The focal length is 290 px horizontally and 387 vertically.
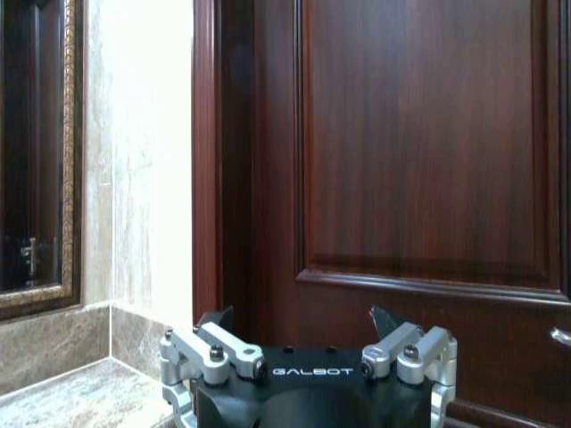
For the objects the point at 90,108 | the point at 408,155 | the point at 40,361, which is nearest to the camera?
the point at 408,155

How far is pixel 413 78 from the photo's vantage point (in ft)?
1.628

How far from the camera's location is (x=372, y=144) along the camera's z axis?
0.535 meters

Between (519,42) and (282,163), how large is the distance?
42.8 cm

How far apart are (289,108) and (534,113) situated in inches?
16.57

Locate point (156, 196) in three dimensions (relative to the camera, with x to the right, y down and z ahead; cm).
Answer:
(-33.7, -4.3, 74.3)

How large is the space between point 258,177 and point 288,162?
85 millimetres

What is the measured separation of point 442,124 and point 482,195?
105 mm

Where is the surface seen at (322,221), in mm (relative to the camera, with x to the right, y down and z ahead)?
(71, 4, 589)

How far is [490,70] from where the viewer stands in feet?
1.436

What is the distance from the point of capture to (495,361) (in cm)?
43.0

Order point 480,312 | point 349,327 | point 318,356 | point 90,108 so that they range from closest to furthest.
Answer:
point 318,356 < point 480,312 < point 349,327 < point 90,108

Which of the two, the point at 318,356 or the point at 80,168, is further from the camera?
the point at 80,168

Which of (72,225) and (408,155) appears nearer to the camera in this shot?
(408,155)

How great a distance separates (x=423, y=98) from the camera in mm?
488

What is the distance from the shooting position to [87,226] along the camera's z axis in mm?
796

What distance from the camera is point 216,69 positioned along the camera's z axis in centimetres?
60.6

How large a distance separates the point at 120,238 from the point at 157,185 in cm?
20.2

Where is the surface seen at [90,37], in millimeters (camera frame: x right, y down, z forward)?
(-556, -383, 811)

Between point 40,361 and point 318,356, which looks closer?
point 318,356

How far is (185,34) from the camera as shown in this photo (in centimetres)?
69.9

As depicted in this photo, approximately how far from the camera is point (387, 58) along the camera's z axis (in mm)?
520

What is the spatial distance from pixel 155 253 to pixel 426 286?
62.6 centimetres
